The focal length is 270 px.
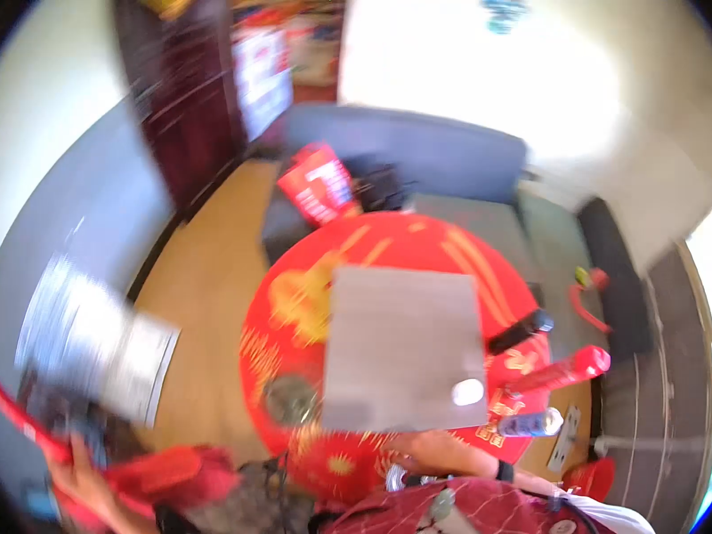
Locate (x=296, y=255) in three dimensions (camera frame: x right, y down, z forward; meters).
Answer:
(-0.181, -0.035, 0.819)

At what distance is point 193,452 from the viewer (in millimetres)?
258

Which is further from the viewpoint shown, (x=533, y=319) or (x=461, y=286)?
(x=461, y=286)

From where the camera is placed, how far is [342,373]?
63.2cm

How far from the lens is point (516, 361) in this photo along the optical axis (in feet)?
2.228

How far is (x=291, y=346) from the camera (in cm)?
68.0

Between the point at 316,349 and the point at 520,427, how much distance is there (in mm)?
556

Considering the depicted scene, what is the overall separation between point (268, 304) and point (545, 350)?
2.856 feet

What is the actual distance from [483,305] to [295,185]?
30.09 inches

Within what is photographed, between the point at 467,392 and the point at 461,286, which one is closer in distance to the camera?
the point at 467,392

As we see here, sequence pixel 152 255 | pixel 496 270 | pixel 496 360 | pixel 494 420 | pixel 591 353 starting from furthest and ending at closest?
1. pixel 152 255
2. pixel 496 270
3. pixel 496 360
4. pixel 494 420
5. pixel 591 353

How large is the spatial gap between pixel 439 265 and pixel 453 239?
0.144m

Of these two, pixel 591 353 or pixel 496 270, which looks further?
pixel 496 270

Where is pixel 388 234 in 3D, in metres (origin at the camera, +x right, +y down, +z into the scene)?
(0.106, -0.105, 0.875)

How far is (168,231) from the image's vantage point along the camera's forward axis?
4.549 feet

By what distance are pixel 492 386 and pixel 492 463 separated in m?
0.400

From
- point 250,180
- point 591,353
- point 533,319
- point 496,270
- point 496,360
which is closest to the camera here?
point 591,353

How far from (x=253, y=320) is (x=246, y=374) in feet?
0.504

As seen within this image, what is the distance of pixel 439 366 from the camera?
64.5 centimetres

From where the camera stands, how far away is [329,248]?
83.6cm

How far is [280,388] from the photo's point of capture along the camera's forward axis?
0.617 metres

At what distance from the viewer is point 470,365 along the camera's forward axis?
0.654 m

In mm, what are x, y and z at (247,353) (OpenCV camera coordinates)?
(-288, 227, 655)
